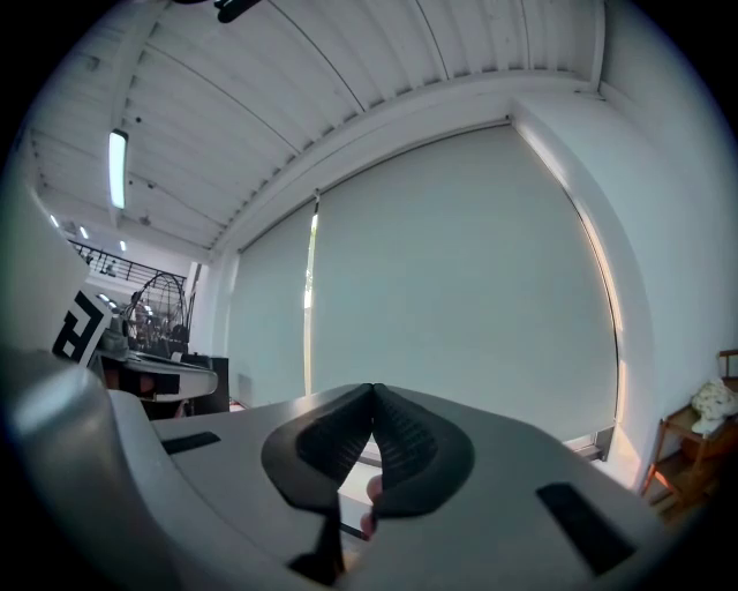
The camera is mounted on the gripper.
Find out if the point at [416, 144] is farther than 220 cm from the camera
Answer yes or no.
no

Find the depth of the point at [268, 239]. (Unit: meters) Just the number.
2.123

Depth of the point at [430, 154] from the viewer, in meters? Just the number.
1.135

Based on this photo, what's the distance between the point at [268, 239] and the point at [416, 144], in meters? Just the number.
2.080

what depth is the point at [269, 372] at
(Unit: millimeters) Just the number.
1525

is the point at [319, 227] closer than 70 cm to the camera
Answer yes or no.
no

